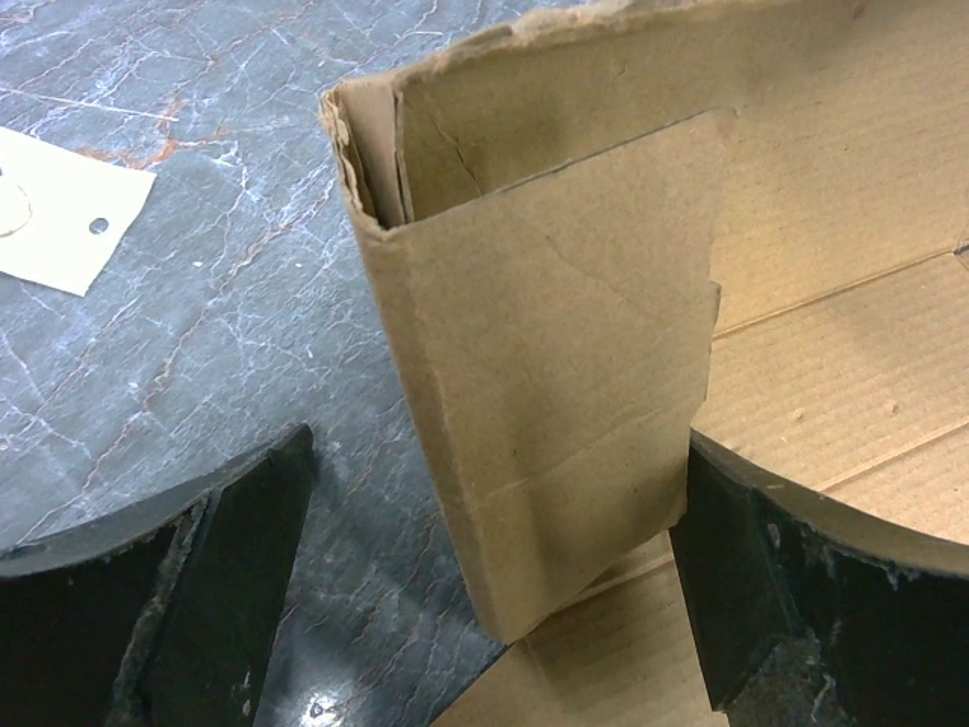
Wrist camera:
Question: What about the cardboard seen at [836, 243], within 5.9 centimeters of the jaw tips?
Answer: No

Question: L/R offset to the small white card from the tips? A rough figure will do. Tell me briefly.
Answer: About 13 centimeters to the left.

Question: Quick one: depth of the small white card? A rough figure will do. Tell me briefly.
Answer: About 18 centimeters.

